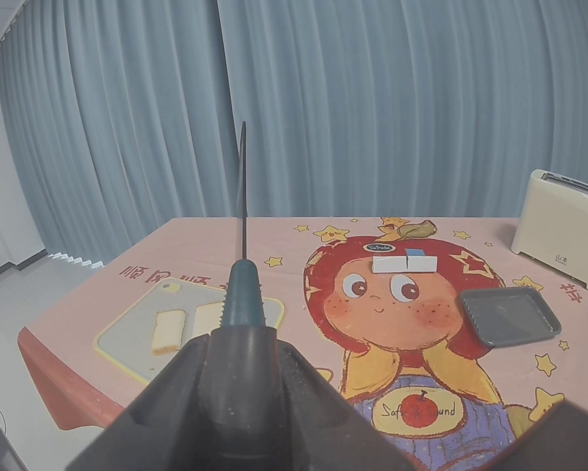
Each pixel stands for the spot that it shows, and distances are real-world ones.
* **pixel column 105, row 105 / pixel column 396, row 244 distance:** 69.7 in.
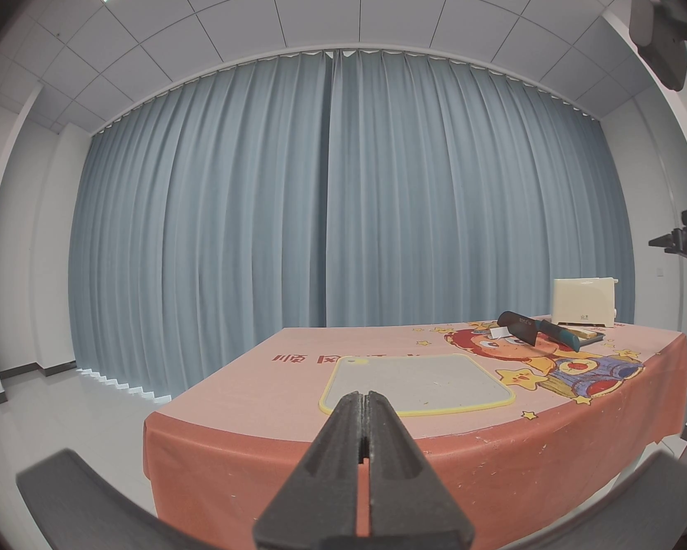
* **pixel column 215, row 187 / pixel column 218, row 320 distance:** 36.0 in.
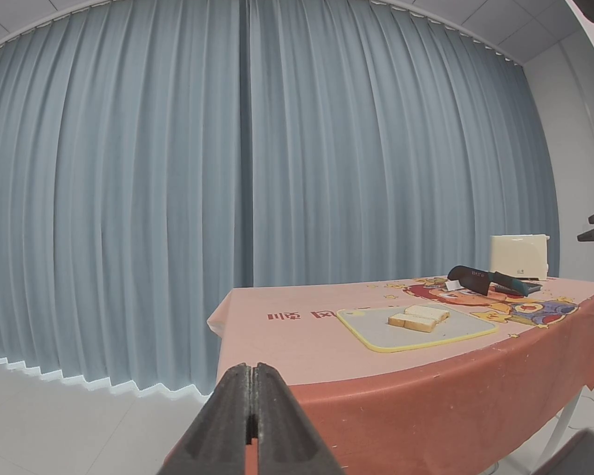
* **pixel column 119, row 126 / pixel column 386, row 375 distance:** 65.7 in.
